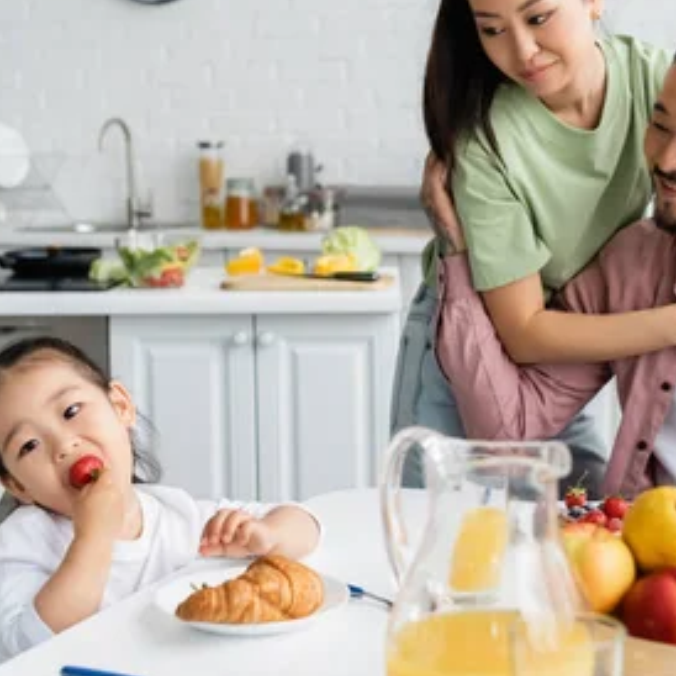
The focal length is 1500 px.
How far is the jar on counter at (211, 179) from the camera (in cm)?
527.3
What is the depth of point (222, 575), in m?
1.432
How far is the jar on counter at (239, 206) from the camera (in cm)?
517.6
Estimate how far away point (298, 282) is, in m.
3.342
